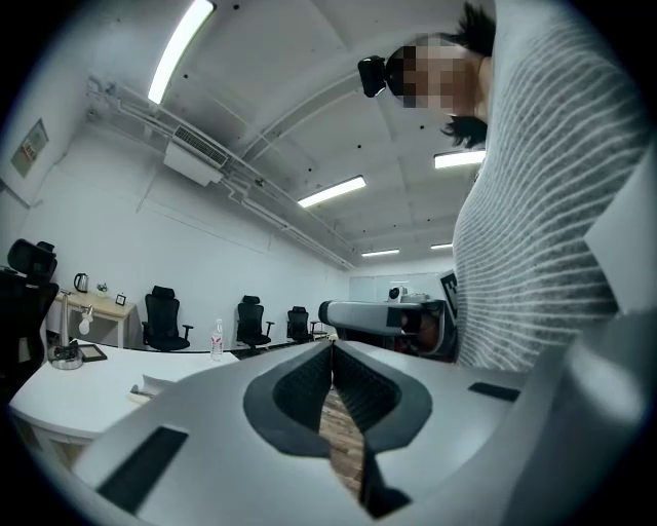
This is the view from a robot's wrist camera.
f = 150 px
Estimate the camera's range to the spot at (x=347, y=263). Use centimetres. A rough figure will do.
Its depth is about 522 centimetres.
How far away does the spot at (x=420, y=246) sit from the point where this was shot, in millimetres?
Estimated at 4661 millimetres.
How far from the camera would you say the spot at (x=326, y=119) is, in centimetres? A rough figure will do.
I'd estimate 178 centimetres.
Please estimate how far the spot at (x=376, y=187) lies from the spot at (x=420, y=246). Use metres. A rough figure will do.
roughly 2.76 metres
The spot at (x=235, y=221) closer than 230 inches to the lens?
yes
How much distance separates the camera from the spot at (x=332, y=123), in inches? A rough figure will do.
73 inches or so.
